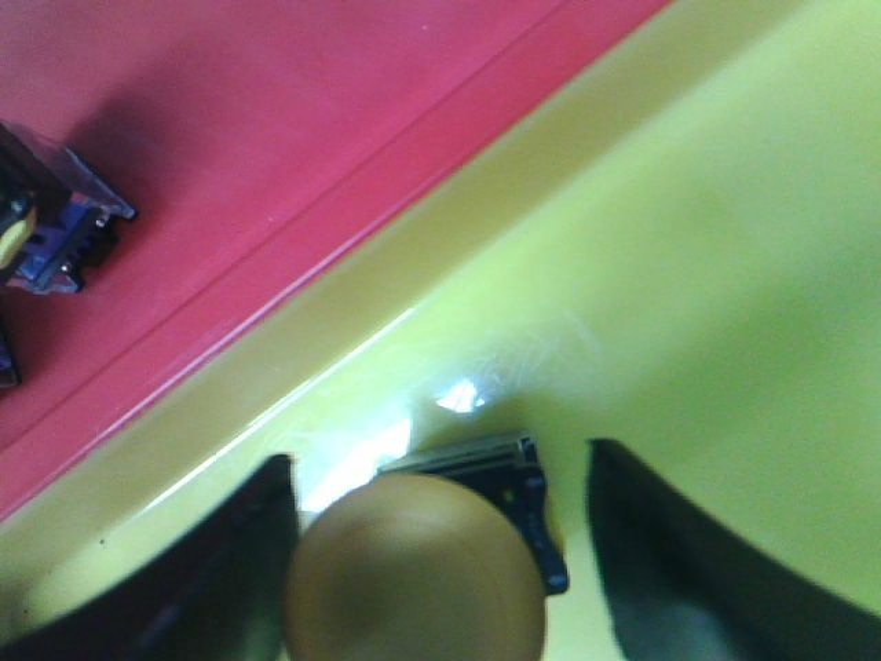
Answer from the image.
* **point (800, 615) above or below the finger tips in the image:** below
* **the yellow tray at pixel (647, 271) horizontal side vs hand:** right
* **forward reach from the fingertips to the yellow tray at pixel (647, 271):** 0.061 metres
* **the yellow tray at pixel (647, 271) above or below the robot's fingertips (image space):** above
